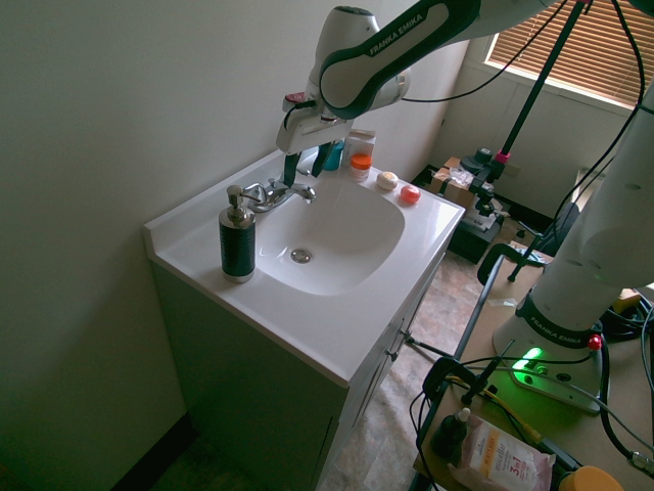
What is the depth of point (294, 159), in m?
0.81
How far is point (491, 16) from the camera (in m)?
0.51
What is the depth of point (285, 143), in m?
0.75
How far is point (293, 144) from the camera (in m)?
0.76
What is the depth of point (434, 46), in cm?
53.9
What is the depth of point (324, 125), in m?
0.80
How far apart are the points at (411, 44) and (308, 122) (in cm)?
25.9
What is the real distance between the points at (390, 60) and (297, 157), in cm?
30.2
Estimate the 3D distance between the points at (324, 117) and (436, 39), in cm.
28.9
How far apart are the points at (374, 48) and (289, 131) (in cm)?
23.1
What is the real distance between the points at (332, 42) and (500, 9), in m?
0.27
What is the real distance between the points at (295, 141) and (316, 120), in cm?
5.7
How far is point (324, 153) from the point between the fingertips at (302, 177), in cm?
7.0
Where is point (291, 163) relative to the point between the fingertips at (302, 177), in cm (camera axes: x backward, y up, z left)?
7.5, 1.7, 1.8
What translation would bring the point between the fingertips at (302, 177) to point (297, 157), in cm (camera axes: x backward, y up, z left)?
8.7, 2.6, 0.5
